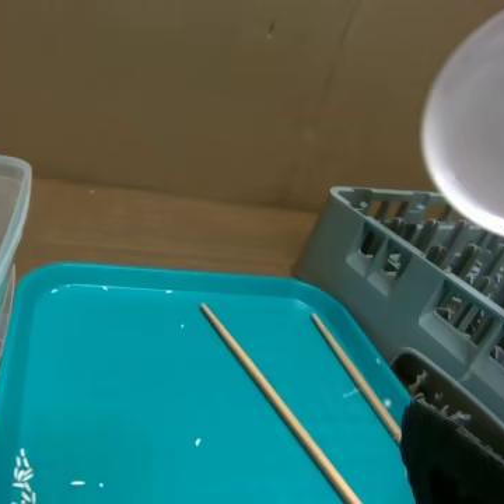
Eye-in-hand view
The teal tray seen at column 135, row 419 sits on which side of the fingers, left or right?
Left!
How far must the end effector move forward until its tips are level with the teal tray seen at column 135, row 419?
14.5 cm in the pointing direction.
